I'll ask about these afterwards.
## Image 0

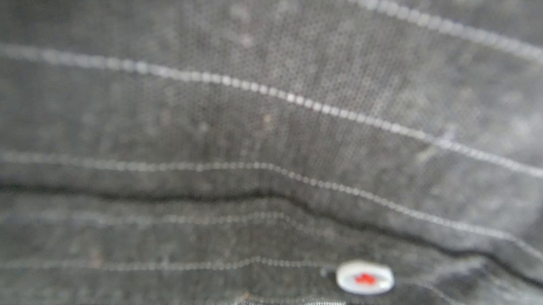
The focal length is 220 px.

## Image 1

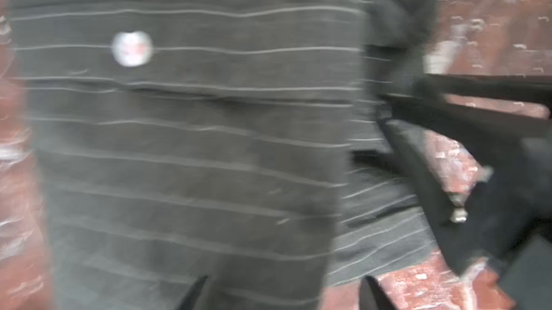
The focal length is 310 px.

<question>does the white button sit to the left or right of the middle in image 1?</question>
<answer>Left</answer>
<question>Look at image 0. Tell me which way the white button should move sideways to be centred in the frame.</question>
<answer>Left</answer>
